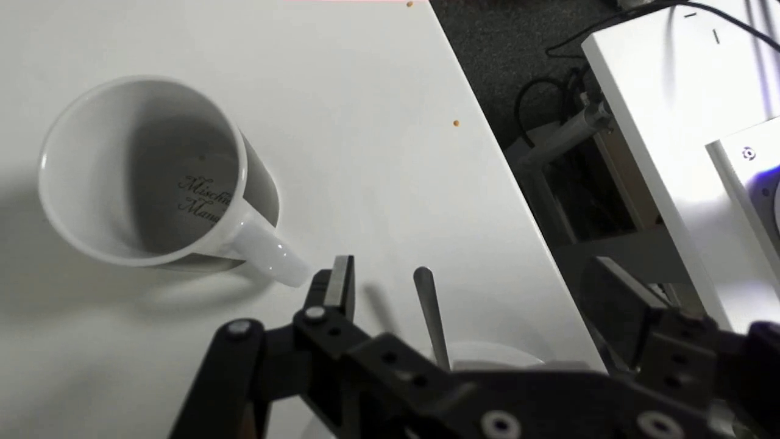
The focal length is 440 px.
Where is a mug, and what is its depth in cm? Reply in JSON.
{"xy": [158, 196], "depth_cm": 27.7}
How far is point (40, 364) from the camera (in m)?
0.270
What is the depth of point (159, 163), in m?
0.269
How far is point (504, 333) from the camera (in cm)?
29.6
